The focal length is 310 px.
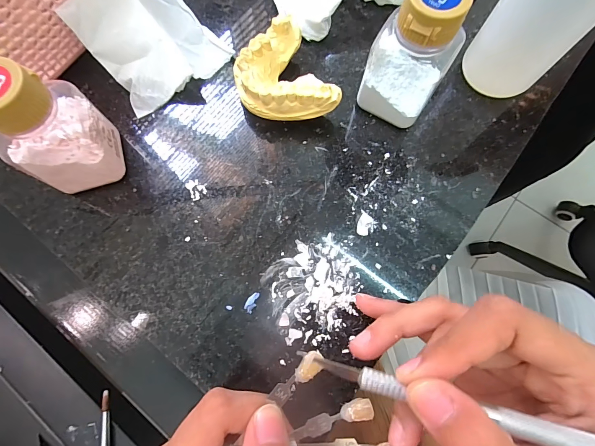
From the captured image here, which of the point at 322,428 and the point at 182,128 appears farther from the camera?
the point at 182,128

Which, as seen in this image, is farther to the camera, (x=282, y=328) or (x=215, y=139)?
(x=215, y=139)

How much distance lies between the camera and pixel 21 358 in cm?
22.7

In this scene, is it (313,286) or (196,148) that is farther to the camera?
(196,148)

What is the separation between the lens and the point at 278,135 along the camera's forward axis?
202 mm

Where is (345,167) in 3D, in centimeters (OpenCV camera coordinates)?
(3.0, -3.5, 19.5)

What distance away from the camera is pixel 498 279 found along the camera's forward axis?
1.727 ft

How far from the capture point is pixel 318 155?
0.20 meters

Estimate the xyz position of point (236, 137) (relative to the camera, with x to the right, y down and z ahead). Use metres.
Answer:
(-0.040, -0.056, 0.201)

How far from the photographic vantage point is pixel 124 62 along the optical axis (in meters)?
0.20

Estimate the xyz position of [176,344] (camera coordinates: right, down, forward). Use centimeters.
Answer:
(-6.6, 6.6, 16.5)

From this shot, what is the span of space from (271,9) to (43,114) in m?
0.17

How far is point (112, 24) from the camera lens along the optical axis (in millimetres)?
192

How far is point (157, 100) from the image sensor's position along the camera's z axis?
0.20 metres

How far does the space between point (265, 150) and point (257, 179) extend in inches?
0.83

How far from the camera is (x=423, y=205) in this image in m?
0.19

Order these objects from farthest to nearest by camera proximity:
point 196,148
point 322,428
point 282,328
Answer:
point 196,148, point 282,328, point 322,428

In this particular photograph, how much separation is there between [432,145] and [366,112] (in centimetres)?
4.8

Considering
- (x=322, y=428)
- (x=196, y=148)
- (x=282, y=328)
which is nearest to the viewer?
(x=322, y=428)

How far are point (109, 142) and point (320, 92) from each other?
12.8 centimetres

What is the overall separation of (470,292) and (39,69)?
619 millimetres

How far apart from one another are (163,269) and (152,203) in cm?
4.2

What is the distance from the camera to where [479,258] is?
38.10 inches
